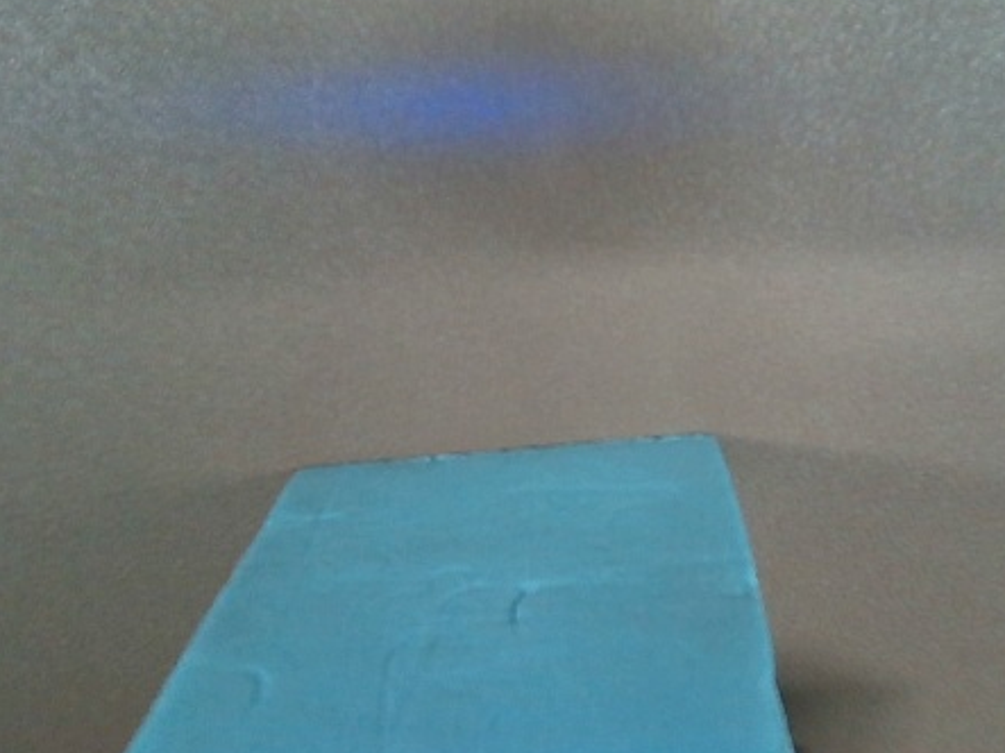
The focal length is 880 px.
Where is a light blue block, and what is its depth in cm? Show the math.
Pixel: (463, 742)
Opposite edges: (134, 741), (783, 722)
Size in pixels = sqrt((783 - 134)^2 + (741 - 722)^2) = 649 px
True size: about 5.6 cm
Distance from the camera = focal length * true size / size in pixels = 880 * 5.6 / 649 = 7.6 cm
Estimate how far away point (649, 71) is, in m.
0.101
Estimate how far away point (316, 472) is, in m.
0.121
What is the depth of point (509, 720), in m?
0.076
